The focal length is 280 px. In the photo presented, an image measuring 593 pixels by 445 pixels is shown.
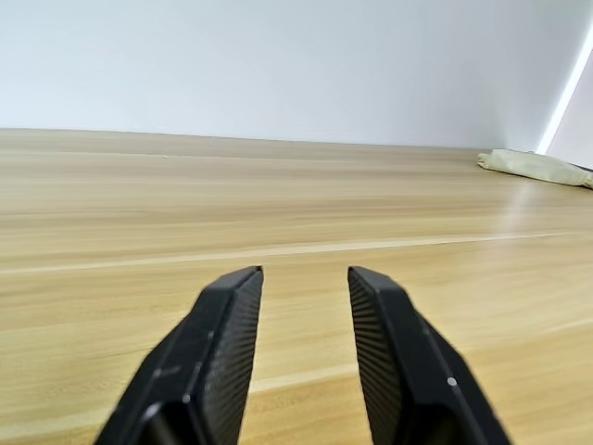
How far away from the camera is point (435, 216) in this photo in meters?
0.342

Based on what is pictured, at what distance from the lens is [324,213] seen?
12.62 inches

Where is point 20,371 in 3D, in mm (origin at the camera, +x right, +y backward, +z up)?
(-137, -135, -64)

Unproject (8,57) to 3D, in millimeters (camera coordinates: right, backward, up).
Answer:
(-453, -418, 283)

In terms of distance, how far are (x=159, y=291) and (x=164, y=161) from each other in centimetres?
29.0

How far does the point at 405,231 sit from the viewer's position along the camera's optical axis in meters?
0.303

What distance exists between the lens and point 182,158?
1.448 ft

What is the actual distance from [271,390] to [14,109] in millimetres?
636

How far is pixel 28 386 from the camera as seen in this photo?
0.130 metres

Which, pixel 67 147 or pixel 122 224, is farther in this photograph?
pixel 67 147

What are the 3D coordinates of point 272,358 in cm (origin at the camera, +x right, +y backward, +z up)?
(-1.5, -15.2, -6.4)

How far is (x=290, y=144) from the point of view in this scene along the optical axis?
23.40 inches

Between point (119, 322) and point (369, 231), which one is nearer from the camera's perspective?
point (119, 322)

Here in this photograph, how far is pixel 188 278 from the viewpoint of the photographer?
20.6 centimetres

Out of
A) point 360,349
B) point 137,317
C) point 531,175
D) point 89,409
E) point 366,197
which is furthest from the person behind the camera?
point 531,175

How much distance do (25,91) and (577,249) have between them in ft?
2.650

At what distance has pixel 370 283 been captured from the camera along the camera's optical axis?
0.078 metres

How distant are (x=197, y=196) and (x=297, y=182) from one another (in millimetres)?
142

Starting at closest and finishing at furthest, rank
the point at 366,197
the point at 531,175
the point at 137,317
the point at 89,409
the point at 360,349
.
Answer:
1. the point at 360,349
2. the point at 89,409
3. the point at 137,317
4. the point at 366,197
5. the point at 531,175

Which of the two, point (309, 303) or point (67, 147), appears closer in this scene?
point (309, 303)

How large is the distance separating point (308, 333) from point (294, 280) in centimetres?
5.1

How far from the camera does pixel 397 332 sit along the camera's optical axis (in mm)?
62

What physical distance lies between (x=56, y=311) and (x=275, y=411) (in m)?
0.143
